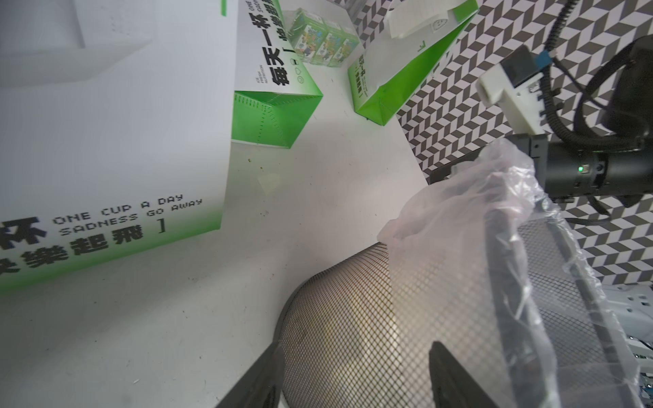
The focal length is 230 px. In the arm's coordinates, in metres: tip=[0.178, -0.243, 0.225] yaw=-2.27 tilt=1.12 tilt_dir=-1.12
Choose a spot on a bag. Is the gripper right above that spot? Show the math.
Bag: pixel (277, 95)
Going straight down, the gripper lands at: (216, 349)
Error right in the picture ≈ -0.020 m (as if seen from straight overhead; perspective puts the point's pixel right of the landing spot)
Error up in the picture ≈ 0.243 m
Picture right, in the arm's axes = (cos(yaw), sin(yaw)) = (cos(-2.27), sin(-2.27)) = (-0.644, -0.765)
Picture up, in the arm's axes = (-sin(yaw), cos(yaw)) = (0.765, -0.644)
Move = error right × picture right + error up × picture up = -0.020 × (-0.644, -0.765) + 0.243 × (0.765, -0.644) = (0.199, -0.141) m
Goal = tip + move = (0.178, -0.243) + (0.199, -0.141) = (0.377, -0.384) m
Distance to move = √(0.199² + (-0.141)²) = 0.244 m
Lined up (within 0.02 m)? 0.244 ≥ 0.02, so no
